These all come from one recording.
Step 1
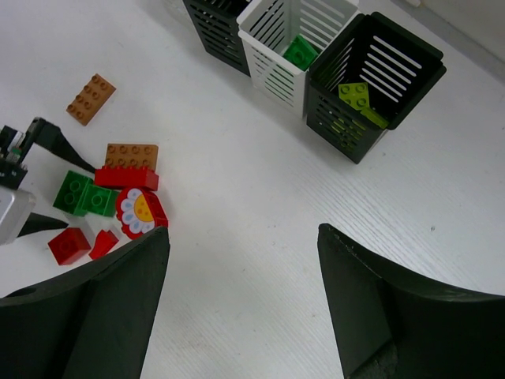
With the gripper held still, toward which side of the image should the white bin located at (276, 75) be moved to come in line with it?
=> left
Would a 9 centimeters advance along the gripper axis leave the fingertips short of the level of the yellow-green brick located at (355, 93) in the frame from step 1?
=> yep
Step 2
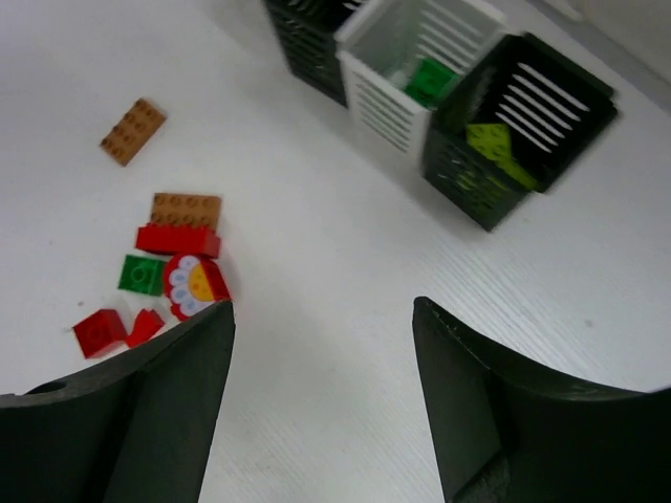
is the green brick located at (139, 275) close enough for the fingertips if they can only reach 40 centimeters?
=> yep
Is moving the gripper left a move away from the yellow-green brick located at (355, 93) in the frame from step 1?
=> yep
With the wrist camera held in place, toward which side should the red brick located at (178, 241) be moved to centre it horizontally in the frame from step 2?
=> right
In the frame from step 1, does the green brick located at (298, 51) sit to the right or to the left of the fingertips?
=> right
